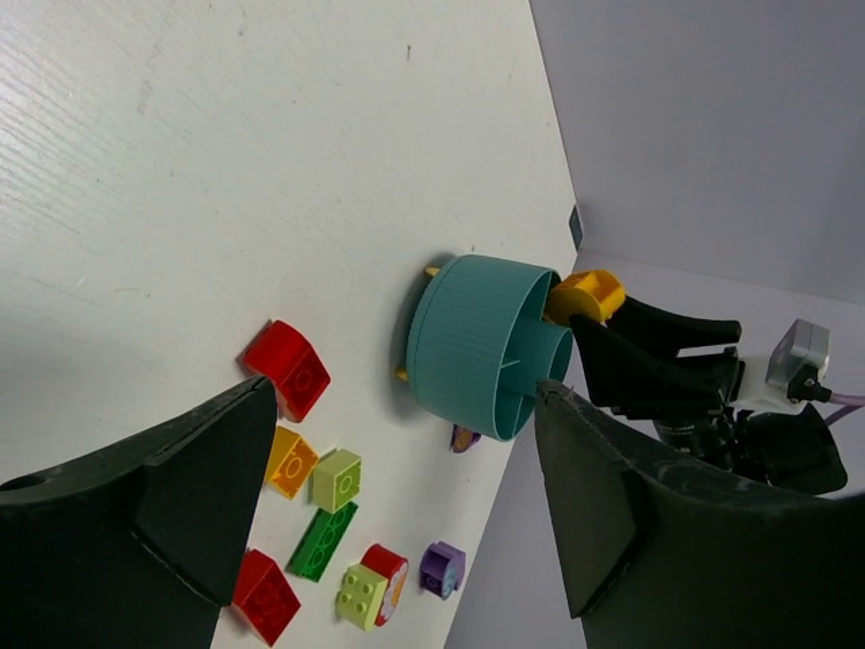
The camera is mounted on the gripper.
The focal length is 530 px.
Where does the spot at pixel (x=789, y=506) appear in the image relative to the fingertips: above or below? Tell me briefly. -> The spot at pixel (x=789, y=506) appears below the fingertips in the image.
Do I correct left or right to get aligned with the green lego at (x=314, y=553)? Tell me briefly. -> Left, I think.
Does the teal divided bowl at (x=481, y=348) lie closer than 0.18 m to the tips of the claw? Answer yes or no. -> no
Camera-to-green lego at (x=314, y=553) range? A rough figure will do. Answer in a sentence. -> It's 0.39 m away.
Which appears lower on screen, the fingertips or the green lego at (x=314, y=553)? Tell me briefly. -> The green lego at (x=314, y=553) is lower in the photo.
